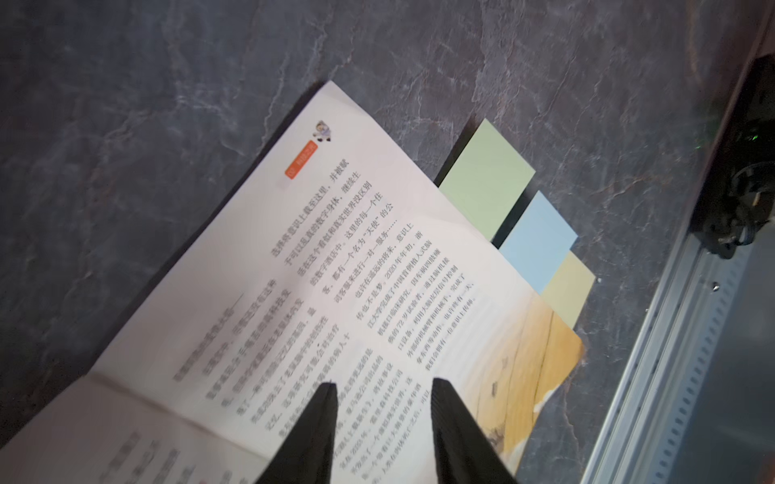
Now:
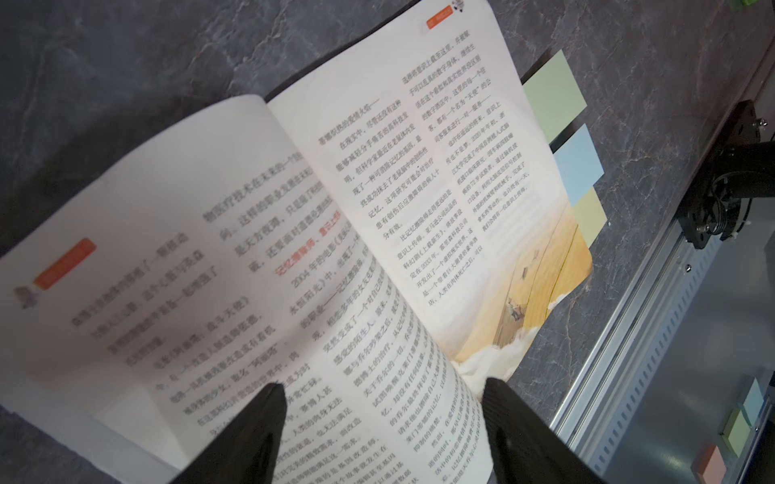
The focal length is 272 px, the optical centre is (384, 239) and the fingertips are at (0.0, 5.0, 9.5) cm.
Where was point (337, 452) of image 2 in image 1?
out of view
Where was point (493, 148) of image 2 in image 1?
[417, 274]
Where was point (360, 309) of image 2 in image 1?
out of view
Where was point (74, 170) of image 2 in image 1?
out of view
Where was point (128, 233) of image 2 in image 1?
out of view
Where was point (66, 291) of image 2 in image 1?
out of view
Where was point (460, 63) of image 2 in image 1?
[345, 201]
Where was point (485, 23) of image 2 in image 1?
[365, 140]
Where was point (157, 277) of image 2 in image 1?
out of view
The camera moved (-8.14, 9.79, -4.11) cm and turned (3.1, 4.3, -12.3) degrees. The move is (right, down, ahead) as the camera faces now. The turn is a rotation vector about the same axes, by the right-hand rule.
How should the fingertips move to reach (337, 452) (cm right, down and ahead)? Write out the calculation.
Match in image 1: out of view, so can't triangulate
Depth by eye: about 14.7 cm
Right of the camera: about -2.6 cm
Down from the camera: about 10.8 cm
Offset = (right, down, depth) - fingertips = (-2.6, 10.8, 14.7) - (0.0, 5.0, 9.5) = (-2.6, 5.8, 5.2) cm
Between the fingers? no
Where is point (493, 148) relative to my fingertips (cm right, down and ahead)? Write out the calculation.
Match in image 1: (417, 274)
Lens distortion: small
Corrected for the turn = (417, 274) rotated by (-3.1, -4.3, 12.3) degrees = (387, 293)
Shift in y = 293 - 148 = 145 px
Pixels from centre = 293 - 239 = 54 px
Depth = (focal length * move down - pixels from centre * move ahead) / shift = (272 * 9.79 - 54 * (-4.11)) / 145 = (2662.88 - (-221.94)) / 145 = 2884.82 / 145 = 19.9 cm
Right of the camera: about 7.9 cm
Down from the camera: about -6.3 cm
Offset = (right, down, depth) - fingertips = (7.9, -6.3, 19.9) - (0.0, 5.0, 9.5) = (7.9, -11.3, 10.4) cm
Between the fingers? no
